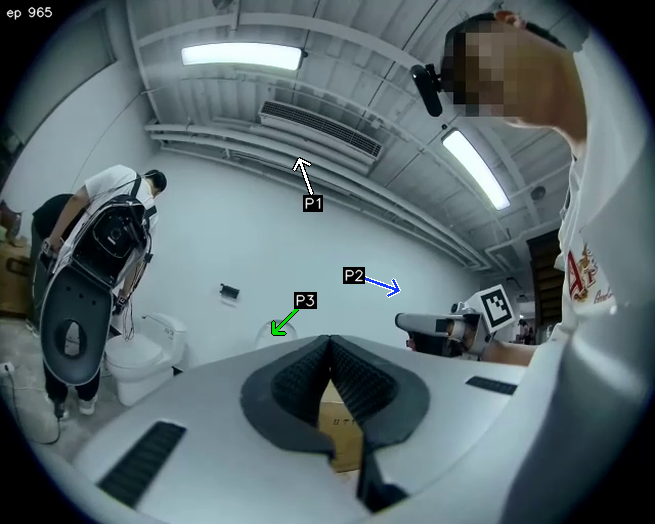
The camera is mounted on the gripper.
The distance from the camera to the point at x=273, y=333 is 120 cm.
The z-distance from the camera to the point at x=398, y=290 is 192 cm.
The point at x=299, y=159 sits 153 cm from the camera.
